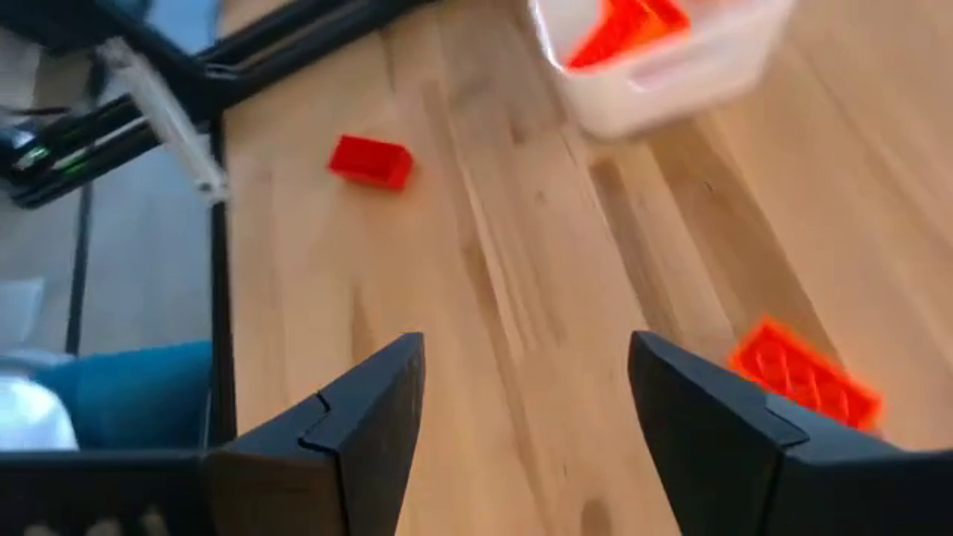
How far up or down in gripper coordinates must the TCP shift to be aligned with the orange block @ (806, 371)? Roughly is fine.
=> The gripper should go 8 centimetres down.
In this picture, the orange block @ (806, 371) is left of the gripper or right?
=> It's right for the orange block @ (806, 371).
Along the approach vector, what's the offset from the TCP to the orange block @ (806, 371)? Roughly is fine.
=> Around 11 centimetres to go.
